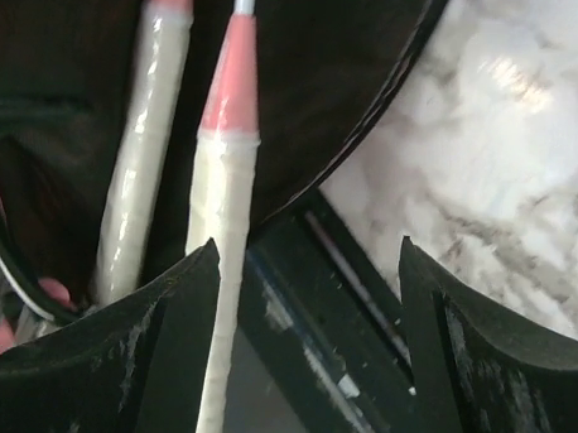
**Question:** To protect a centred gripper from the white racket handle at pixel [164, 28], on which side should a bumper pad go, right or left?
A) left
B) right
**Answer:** A) left

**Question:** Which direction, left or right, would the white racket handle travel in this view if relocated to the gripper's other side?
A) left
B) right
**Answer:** B) right

